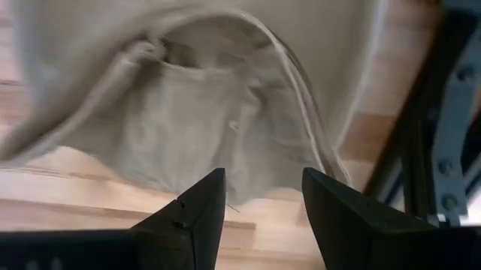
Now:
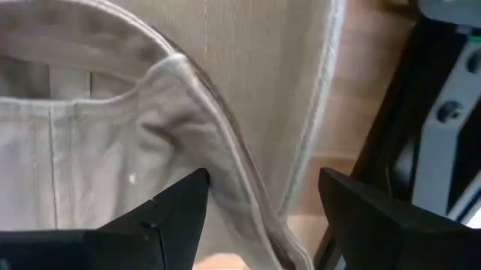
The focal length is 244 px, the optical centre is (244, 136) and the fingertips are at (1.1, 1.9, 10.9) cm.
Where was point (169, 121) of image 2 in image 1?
[265, 85]
